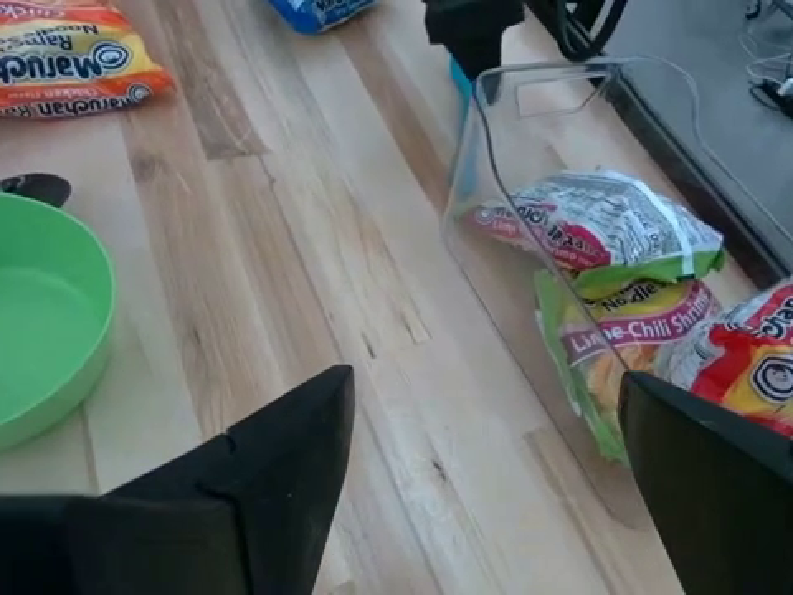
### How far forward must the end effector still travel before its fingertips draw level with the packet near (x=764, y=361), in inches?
Around 4.1 inches.

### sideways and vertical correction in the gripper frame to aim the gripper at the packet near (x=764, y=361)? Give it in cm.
12.5 centimeters right / 4.6 centimeters down.

